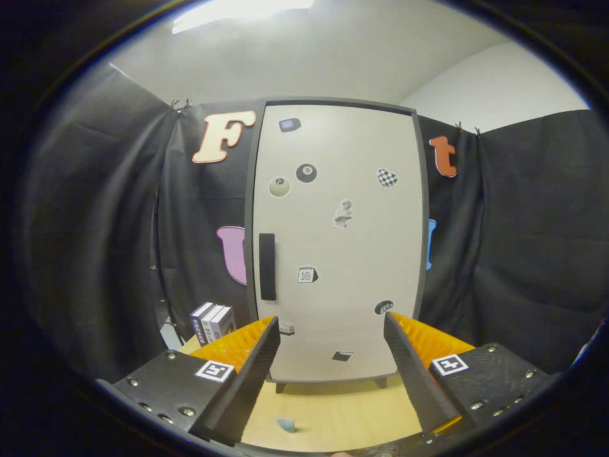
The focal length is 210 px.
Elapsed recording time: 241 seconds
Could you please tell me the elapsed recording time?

241 seconds

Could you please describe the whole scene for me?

A tall, pale cabinet door with a dark frame and a black handle stands in front of black curtains, with various stickers or magnets on it. Large colourful letter shapes hang on the curtains at either side, and a small bluish object lies on the light wooden surface below. Two gripper fingers with orange parts and black-and-white square markers reach in from the bottom.

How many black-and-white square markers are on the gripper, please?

Two markers

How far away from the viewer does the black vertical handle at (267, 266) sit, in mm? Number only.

349

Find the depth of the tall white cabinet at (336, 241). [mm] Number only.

358

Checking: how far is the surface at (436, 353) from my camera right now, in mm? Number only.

71

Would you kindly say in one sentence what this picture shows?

It shows a gripper facing a pale cabinet door decorated with stickers or magnets, surrounded by black curtains.

